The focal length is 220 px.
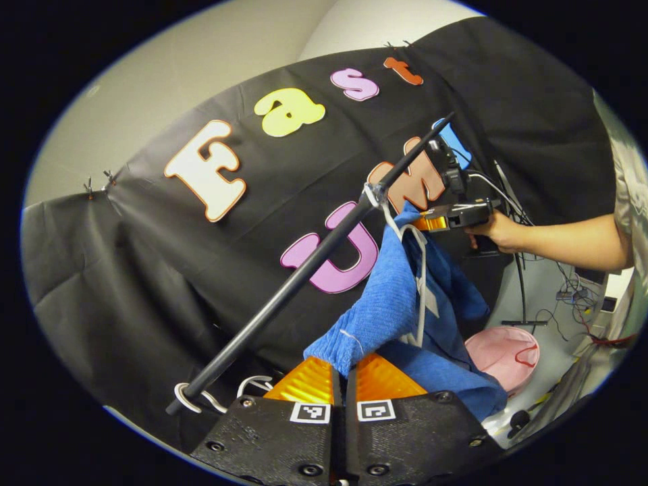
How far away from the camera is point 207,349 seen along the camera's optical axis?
420 millimetres

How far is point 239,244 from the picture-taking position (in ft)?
2.02

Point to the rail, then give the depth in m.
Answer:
(312, 262), 0.208 m

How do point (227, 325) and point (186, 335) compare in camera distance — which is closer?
point (186, 335)

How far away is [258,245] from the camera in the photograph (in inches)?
24.71

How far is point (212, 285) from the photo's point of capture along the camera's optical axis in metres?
0.58

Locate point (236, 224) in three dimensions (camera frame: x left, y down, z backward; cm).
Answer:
(26.1, -6.3, -60.4)

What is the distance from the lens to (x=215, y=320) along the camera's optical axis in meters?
0.57

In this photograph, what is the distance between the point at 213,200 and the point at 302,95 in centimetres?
50.2

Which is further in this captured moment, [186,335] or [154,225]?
[154,225]

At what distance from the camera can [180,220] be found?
56.0 centimetres

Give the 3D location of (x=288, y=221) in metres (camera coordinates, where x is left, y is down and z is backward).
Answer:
(0.107, -0.075, -0.637)

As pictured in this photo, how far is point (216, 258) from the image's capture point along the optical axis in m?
0.59

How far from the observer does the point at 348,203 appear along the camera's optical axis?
0.67m

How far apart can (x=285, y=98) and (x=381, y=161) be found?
0.42 m

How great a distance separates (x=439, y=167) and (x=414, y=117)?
0.28 metres

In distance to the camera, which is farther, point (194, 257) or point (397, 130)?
point (397, 130)

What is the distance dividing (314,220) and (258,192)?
19.5cm
